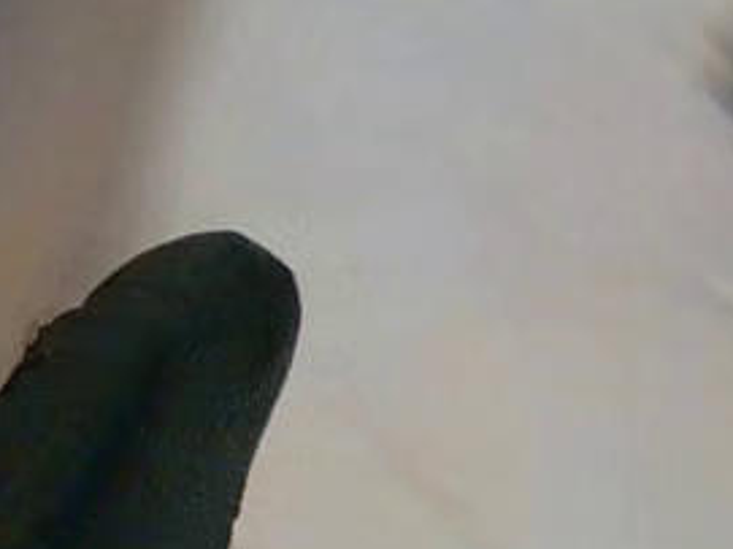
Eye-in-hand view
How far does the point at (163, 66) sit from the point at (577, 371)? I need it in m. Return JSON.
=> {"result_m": 0.204}
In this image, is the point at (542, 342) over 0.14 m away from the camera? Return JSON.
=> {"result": true}
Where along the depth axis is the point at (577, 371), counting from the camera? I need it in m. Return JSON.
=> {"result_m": 0.321}
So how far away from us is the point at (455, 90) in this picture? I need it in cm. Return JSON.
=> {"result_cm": 41.7}
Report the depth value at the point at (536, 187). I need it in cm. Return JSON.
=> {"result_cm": 37.5}
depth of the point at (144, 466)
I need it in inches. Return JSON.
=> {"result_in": 2.9}
